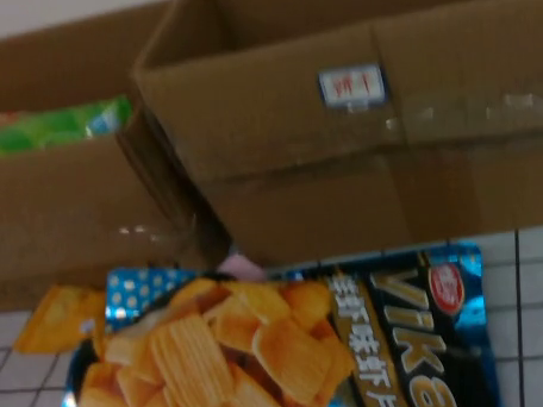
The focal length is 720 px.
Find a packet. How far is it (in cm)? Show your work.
Location: (345, 376)
Opposite edges: (71, 373), (493, 366)
Size in the image = √((493 - 71)² + (373 - 366)²) = 422 px
Actual size ≈ 24.4 cm
Distance = focal length × actual size / size in the image = 720 × 24.4 / 422 = 41.6 cm
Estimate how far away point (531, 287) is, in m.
0.458
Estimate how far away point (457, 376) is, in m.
0.402
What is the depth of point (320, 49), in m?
0.399
